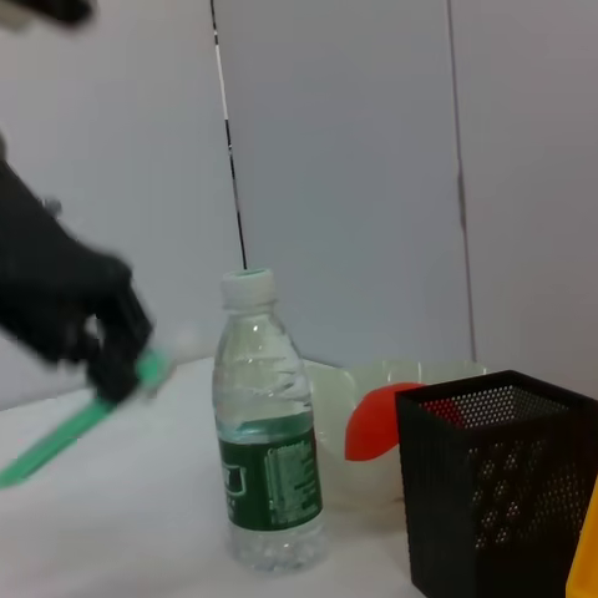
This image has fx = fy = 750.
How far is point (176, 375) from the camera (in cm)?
93.4
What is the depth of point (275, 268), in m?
0.953
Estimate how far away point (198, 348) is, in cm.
100.2
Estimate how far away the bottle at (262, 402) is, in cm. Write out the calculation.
Physical size ≈ 17.6 cm
Endpoints: (249, 272), (279, 569)
Apparent size = √((279 − 249)² + (569 − 272)²) = 299 px
Depth = focal length × physical size ÷ apparent size = 750 × 17.6 ÷ 299 = 44.1 cm
